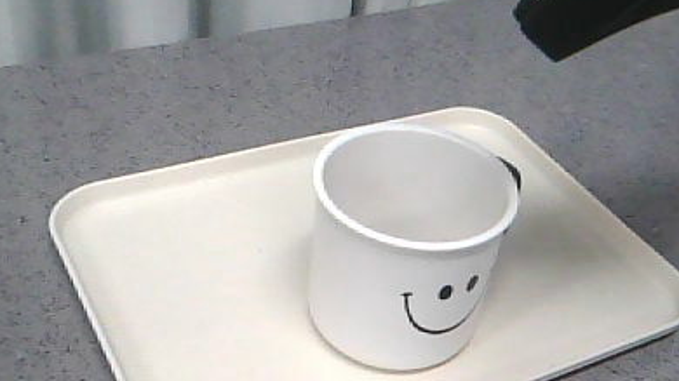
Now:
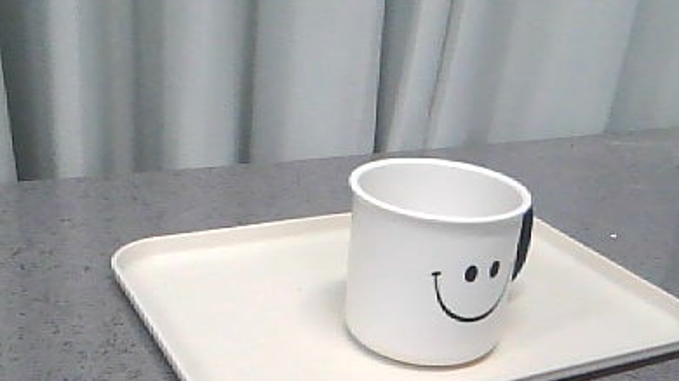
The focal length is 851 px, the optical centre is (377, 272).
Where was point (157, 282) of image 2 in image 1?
[101, 248]
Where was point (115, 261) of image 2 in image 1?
[54, 218]
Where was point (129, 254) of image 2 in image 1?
[69, 209]
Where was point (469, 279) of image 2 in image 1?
[443, 297]
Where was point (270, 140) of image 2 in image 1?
[232, 2]
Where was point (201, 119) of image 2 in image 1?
out of view
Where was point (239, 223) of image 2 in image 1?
[195, 140]
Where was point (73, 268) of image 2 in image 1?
[8, 221]
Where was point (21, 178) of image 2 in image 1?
out of view
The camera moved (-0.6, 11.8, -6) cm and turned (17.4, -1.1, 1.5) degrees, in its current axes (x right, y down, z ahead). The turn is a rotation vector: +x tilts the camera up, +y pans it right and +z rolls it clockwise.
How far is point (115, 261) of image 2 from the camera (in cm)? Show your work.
In image 1: (54, 218)
Lens distortion: small
Corrected for the turn = (54, 218) rotated by (-17.4, 1.1, -1.5) degrees = (66, 489)
Parallax in y = 489 - 261 = 228 px
Pixels from centre = 489 - 272 = 217 px
Depth = (focal length × move down - pixels from centre × move ahead) / parallax = (851 × 11.8 - 217 × (-6)) / 228 = (10041.8 - (-1302)) / 228 = 11343.8 / 228 = 49.8 cm
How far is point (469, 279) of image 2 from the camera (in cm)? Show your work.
In image 1: (443, 297)
Lens distortion: small
Corrected for the turn = (443, 297) rotated by (-17.4, 1.1, -1.5) degrees = (468, 565)
Parallax in y = 565 - 279 = 286 px
Pixels from centre = 565 - 272 = 293 px
Depth = (focal length × move down - pixels from centre × move ahead) / parallax = (851 × 11.8 - 293 × (-6)) / 286 = (10041.8 - (-1758)) / 286 = 11799.8 / 286 = 41.3 cm
